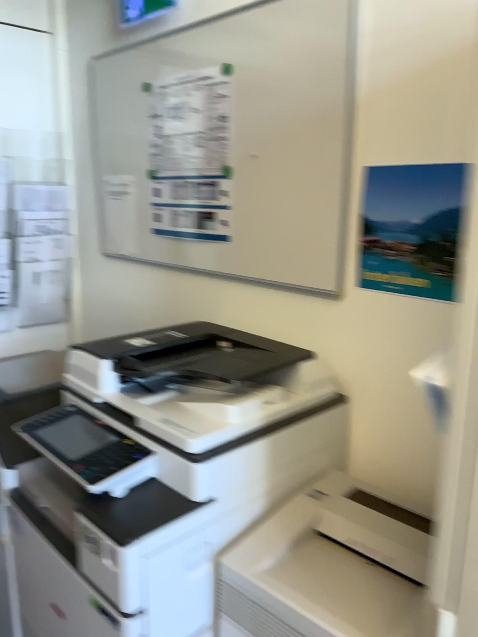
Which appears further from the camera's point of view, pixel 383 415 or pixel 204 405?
pixel 383 415

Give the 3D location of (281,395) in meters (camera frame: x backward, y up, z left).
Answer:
(-1.24, -0.20, -0.10)

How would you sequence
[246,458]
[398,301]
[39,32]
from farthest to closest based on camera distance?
1. [39,32]
2. [398,301]
3. [246,458]

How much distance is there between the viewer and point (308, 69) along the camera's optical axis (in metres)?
1.37

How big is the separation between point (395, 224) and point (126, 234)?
1.15m

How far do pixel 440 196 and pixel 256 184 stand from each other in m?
0.60

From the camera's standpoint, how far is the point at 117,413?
1170mm

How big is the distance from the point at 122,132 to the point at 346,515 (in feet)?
5.10

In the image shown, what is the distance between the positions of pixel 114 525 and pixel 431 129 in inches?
38.5

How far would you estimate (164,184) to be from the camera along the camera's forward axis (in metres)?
1.79

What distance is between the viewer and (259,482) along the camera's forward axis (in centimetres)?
118

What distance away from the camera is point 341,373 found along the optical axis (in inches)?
54.9

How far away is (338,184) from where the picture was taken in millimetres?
1307

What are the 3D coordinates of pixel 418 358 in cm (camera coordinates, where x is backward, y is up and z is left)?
(-132, -12, -45)

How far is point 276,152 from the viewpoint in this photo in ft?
4.83

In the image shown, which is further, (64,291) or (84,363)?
(64,291)

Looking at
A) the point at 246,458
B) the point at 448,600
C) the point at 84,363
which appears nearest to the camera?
the point at 448,600

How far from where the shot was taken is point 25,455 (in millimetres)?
1573

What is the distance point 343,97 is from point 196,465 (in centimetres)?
91

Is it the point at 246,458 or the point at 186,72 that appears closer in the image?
the point at 246,458

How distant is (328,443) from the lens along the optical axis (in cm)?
134

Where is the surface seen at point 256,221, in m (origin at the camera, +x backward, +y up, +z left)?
(-1.55, 0.26, -0.05)

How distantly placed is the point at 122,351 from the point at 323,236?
618 millimetres
